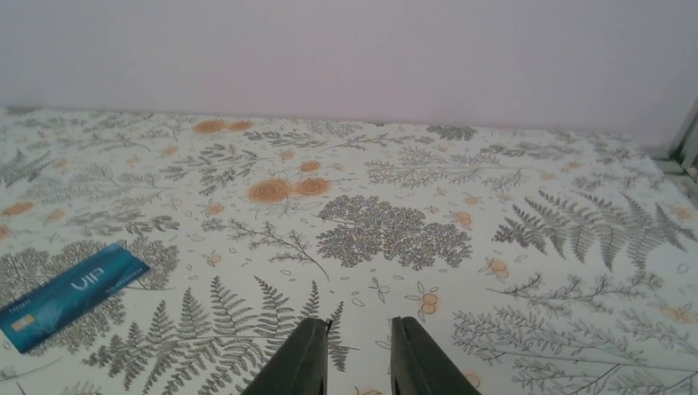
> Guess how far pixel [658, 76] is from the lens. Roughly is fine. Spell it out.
fifteen inches
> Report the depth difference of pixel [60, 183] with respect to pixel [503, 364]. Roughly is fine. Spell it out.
seven inches
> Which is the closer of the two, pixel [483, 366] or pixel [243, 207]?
pixel [483, 366]
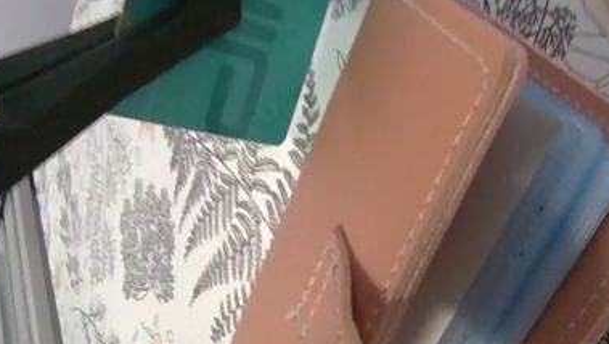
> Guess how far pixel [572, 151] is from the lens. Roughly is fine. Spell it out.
four inches
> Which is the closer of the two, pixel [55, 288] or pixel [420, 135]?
pixel [420, 135]
